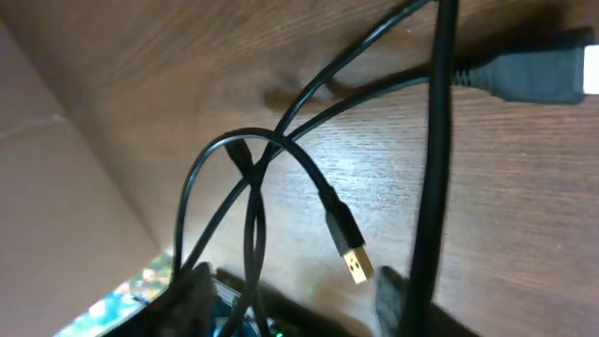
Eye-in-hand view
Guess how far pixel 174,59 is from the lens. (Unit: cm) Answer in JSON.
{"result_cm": 26.0}
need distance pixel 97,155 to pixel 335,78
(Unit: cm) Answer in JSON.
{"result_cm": 69.1}
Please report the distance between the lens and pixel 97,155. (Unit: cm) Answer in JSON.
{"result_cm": 67.4}
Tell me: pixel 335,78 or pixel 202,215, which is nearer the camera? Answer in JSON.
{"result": "pixel 335,78"}
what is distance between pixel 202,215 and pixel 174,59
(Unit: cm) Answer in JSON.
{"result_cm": 23.4}
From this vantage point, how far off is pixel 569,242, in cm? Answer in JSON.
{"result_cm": 13.1}
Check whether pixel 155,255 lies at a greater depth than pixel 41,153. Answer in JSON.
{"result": true}
